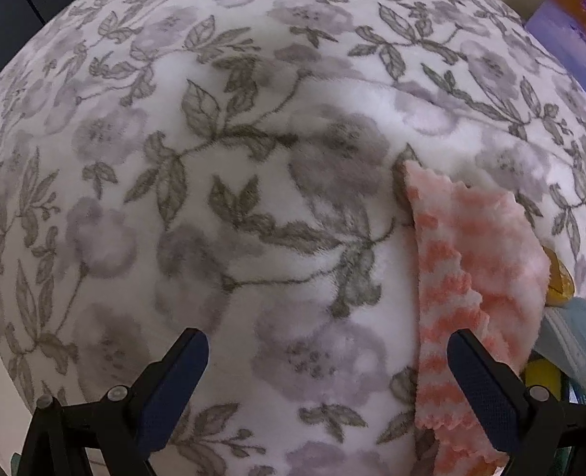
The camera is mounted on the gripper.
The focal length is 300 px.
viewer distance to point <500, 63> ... 19 cm.
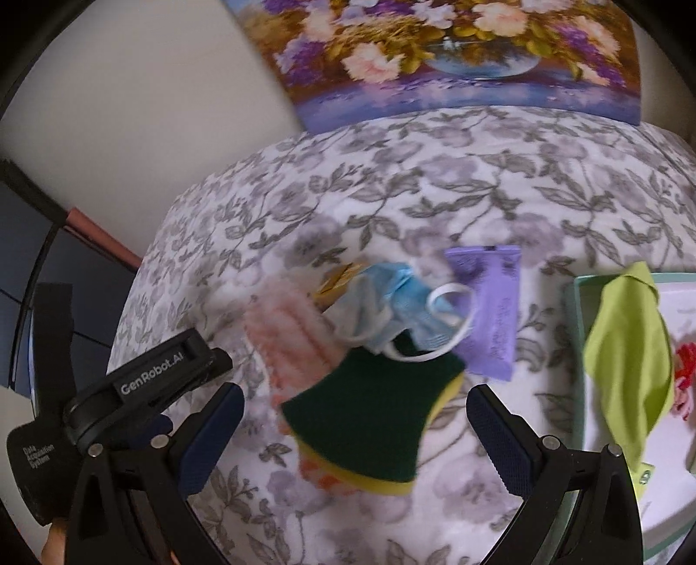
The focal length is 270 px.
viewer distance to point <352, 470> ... 10 cm.
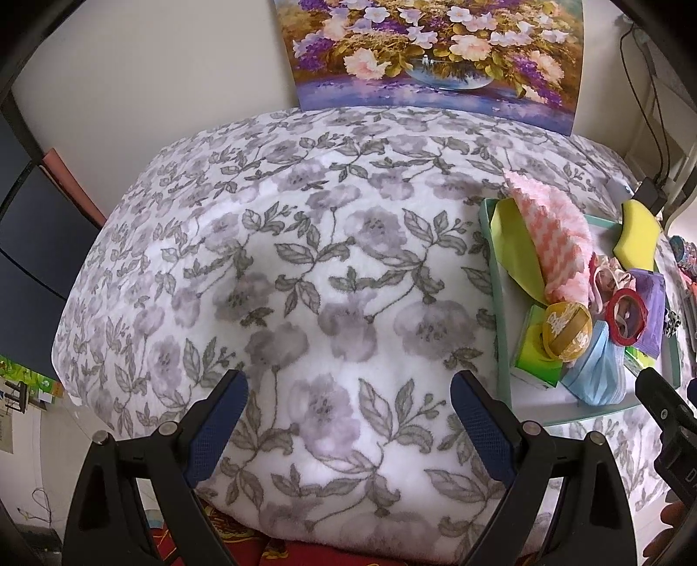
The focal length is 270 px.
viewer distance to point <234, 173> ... 39 cm.
